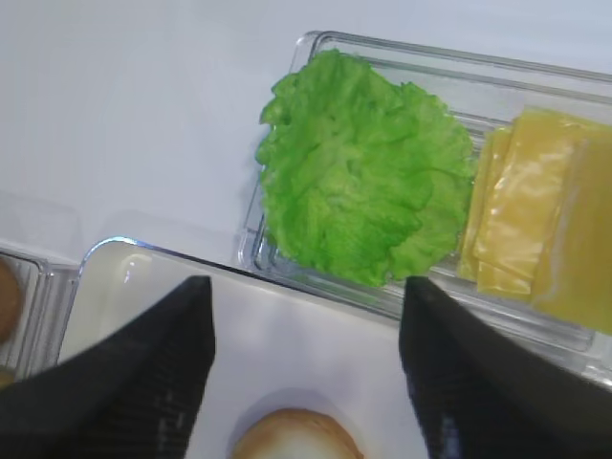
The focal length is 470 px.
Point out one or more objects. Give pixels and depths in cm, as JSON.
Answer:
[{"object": "ruffled green lettuce", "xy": [359, 206], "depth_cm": 25.3}]

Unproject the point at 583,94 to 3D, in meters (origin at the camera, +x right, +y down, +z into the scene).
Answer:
(0.162, -0.071, 0.278)

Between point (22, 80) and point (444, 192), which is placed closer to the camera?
point (444, 192)

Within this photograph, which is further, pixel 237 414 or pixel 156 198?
pixel 156 198

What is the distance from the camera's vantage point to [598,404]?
0.06 meters

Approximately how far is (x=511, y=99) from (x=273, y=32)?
0.565ft

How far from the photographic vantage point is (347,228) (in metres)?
0.25

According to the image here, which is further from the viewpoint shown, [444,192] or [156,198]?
[156,198]

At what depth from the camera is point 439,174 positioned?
0.26 m

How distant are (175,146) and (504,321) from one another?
0.25 metres

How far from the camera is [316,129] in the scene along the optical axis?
235 millimetres

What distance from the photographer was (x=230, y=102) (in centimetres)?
34.5

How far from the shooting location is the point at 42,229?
0.38m

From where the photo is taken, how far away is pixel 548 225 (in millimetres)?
235

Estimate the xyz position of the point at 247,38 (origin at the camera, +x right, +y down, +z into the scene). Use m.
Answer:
(-0.046, -0.131, 0.349)

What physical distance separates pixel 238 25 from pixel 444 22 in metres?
0.15

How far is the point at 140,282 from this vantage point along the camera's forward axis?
1.134ft

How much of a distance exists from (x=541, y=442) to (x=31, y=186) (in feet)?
1.37
